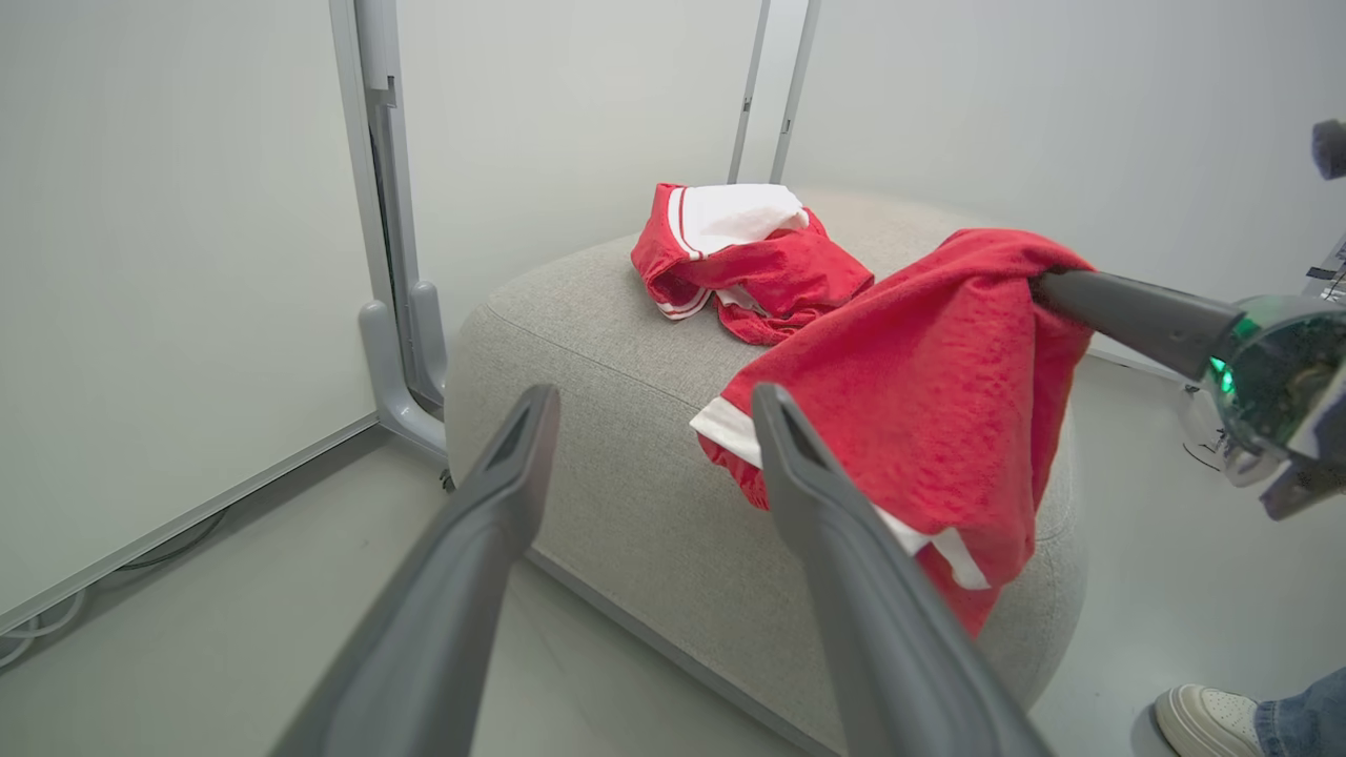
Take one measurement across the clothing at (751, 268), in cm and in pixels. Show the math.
Actual size ≈ 13.1 cm
Edges: (732, 331), (777, 185)
Size in pixels = √((777 - 732)² + (331 - 185)²) = 153 px
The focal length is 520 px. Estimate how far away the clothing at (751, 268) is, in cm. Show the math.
Depth = focal length · actual size / size in pixels = 520 · 13.1 / 153 = 44.5 cm
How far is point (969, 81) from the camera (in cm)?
113.3
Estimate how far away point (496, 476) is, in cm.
8.2
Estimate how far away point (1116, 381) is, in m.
1.264
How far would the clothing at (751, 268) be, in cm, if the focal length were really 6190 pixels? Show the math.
Depth = focal length · actual size / size in pixels = 6190 · 13.1 / 153 = 530.0 cm
